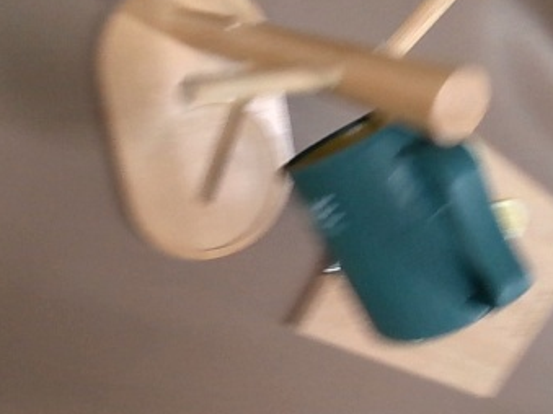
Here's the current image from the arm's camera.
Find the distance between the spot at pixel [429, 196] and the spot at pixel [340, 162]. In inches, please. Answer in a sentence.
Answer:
From the spot at pixel [429, 196] to the spot at pixel [340, 162] it is 1.5 in.
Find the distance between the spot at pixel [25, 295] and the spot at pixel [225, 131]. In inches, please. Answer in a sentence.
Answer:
From the spot at pixel [25, 295] to the spot at pixel [225, 131] it is 7.8 in.
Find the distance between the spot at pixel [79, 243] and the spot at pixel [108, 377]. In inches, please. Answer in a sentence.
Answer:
From the spot at pixel [79, 243] to the spot at pixel [108, 377] it is 5.1 in.
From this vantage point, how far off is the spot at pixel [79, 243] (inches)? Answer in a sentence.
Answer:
The spot at pixel [79, 243] sits 19.0 in from the camera.
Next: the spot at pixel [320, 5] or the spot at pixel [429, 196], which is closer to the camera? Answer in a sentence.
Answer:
Comparing the spot at pixel [320, 5] and the spot at pixel [429, 196], the smaller distance from the camera belongs to the spot at pixel [429, 196].
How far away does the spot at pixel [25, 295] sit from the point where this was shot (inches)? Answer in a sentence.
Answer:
The distance from the camera to the spot at pixel [25, 295] is 18.7 in.
